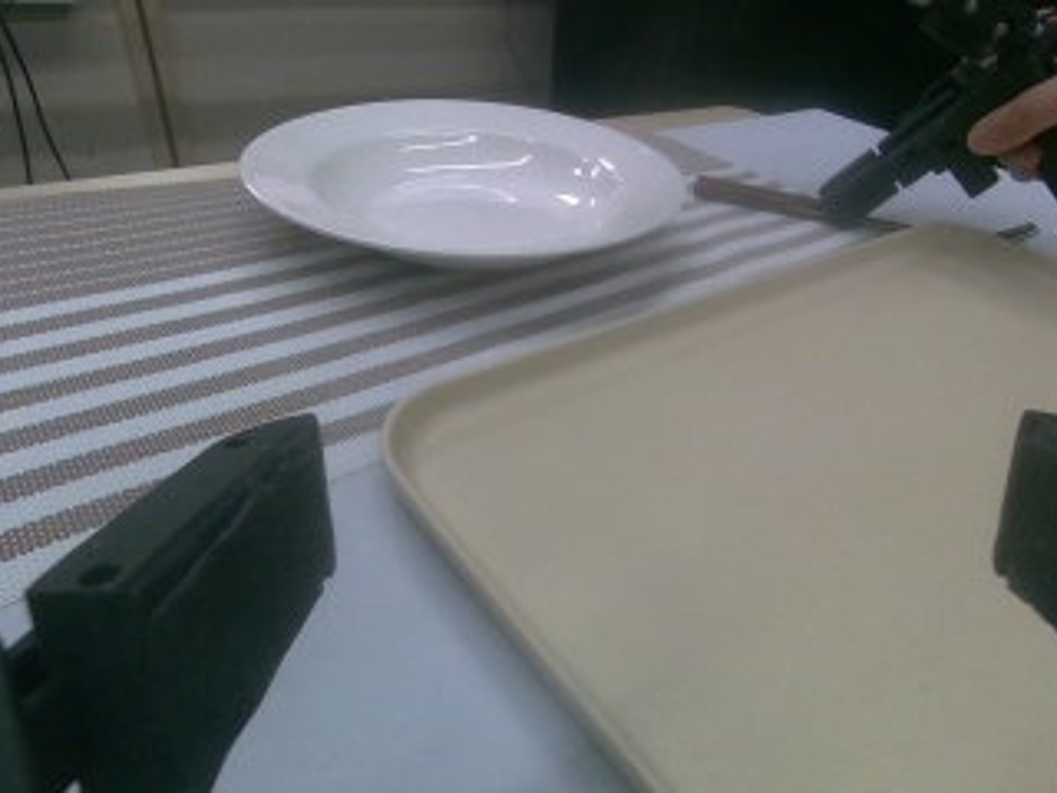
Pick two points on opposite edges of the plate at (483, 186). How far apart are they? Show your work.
Actual span ≈ 20.5 cm
Edge pixels: (246, 183), (682, 183)
Span in pixels = 682 − 246 = 436 px
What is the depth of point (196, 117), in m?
1.360
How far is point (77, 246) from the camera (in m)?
0.320
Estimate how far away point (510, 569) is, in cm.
19.3
